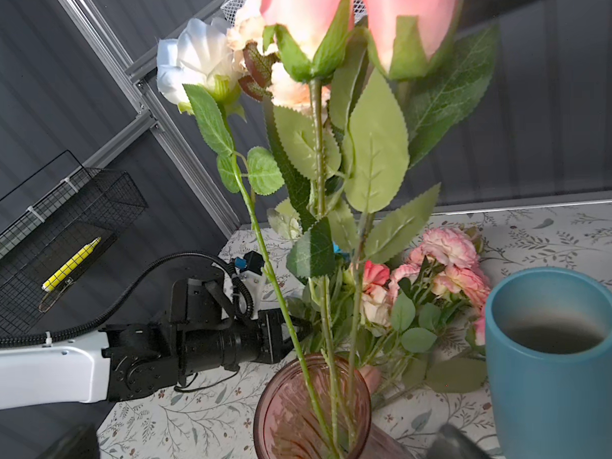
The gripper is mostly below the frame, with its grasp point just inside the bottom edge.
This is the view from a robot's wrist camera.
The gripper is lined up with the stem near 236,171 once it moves 0.026 m left and 0.021 m up.
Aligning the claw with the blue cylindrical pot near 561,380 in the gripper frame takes 0.182 m right and 0.074 m down.
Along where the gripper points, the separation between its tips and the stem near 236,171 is 0.203 m.
